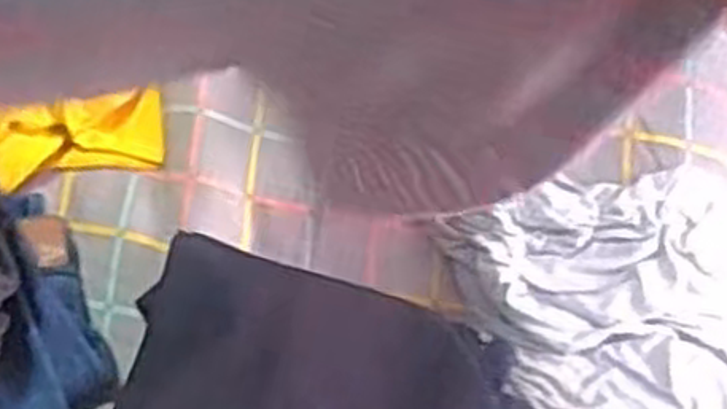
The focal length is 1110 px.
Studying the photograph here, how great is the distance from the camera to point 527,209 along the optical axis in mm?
841

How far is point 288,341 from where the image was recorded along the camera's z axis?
735 millimetres

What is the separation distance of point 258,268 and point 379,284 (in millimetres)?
128

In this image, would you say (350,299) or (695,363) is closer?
(350,299)

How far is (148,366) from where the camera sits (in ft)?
2.423

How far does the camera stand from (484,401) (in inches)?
29.64

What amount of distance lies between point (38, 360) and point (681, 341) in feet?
1.500

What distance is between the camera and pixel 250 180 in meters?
0.828

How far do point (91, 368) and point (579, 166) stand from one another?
1.311 feet

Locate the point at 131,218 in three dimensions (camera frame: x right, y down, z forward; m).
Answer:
(-0.172, 0.011, 0.809)

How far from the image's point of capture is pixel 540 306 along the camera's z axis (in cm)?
82.6

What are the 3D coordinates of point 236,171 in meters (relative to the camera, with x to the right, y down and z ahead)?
(-0.096, -0.025, 0.832)

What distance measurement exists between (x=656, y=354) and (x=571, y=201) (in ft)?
0.412

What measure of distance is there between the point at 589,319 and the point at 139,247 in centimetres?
33.1

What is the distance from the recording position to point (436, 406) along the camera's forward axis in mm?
746

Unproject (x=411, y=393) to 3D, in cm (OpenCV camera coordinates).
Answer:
(3.0, 12.5, 74.4)

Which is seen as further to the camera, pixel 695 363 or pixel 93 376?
pixel 695 363

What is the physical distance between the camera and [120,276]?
0.793 meters

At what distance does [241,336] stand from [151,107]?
0.206 meters

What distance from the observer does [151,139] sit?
0.836 m
